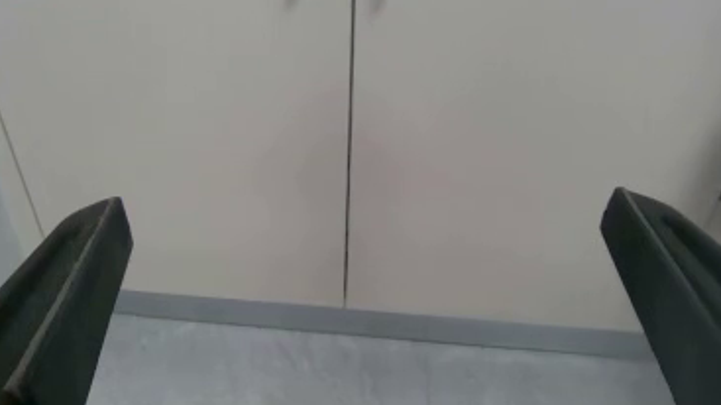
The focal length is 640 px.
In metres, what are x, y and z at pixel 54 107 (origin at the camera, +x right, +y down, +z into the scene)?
(-0.337, -0.104, 0.683)

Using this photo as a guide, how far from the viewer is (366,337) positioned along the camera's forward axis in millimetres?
959

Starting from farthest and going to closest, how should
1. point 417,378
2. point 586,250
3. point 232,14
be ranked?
point 417,378, point 586,250, point 232,14

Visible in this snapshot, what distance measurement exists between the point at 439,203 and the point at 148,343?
50.5 cm

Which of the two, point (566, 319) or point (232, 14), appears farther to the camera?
point (566, 319)

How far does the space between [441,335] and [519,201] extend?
0.303m

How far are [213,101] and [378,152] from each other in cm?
18.4

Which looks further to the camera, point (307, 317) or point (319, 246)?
point (307, 317)

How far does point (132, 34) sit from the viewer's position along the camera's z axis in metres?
0.627

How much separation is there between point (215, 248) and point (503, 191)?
361 mm

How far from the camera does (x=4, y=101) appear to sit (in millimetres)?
681

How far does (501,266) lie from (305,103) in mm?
318

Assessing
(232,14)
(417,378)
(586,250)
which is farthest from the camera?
(417,378)

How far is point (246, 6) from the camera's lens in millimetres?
603

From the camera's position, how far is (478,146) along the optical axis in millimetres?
684

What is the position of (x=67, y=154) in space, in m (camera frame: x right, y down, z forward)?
(-0.341, -0.056, 0.720)

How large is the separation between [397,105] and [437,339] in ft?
1.404

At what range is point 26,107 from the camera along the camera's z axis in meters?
0.684

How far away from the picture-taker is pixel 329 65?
637 millimetres

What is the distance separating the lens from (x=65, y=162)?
0.729 m

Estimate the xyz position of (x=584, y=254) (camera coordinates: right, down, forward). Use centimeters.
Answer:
(26.3, 6.3, 76.7)

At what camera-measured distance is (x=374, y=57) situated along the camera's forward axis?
628mm
